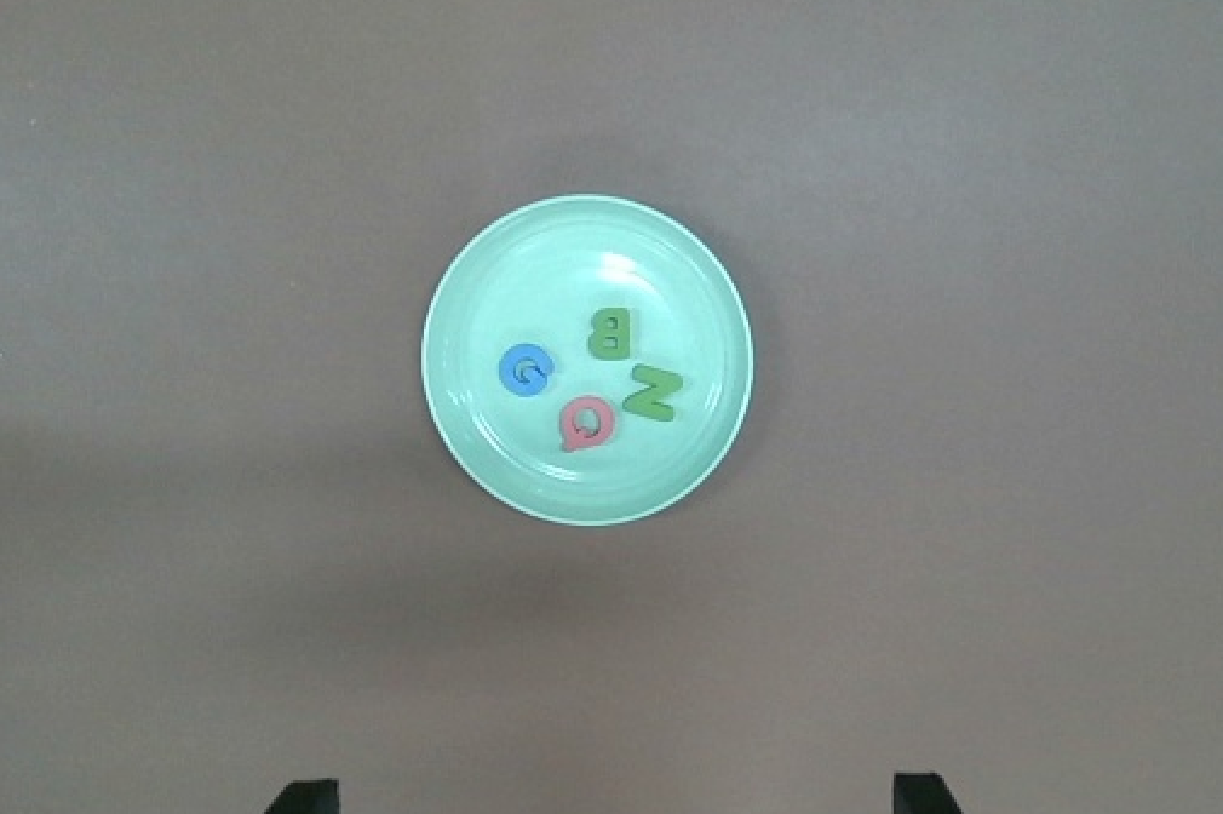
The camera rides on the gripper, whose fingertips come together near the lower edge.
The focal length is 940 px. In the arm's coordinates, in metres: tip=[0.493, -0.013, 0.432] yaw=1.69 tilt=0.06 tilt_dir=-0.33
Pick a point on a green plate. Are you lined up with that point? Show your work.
Green plate: at (652, 267)
Where the gripper would land: (672, 431)
Offset right in the image ≈ -0.010 m
Offset up in the image ≈ 0.100 m
Image right, in the arm's axes = (cos(yaw), sin(yaw)) = (cos(1.69), sin(1.69)) = (-0.119, 0.993)
Image up, in the arm's axes = (-sin(yaw), cos(yaw)) = (-0.993, -0.119)
Move = offset right × image right + offset up × image up = -0.010 × (-0.119, 0.993) + 0.100 × (-0.993, -0.119) = (-0.098, -0.022) m
Target = tip + move = (0.493, -0.013) + (-0.098, -0.022) = (0.395, -0.035) m
Length of the move = √((-0.098)² + (-0.022)²) = 0.100 m
Lined up (within 0.02 m)? 0.100 ≥ 0.02, so no
